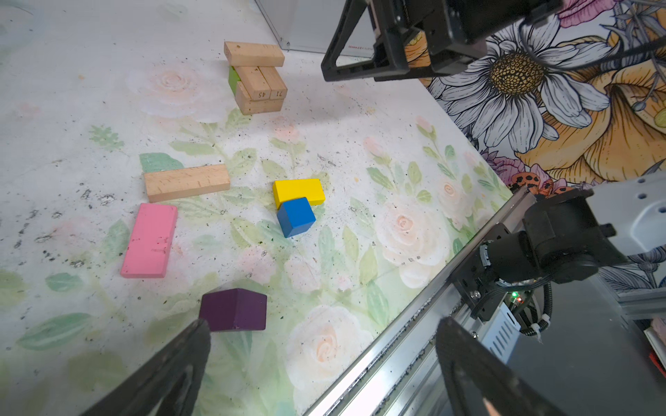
- Please tell me how long the purple block is.
- 0.06 m.
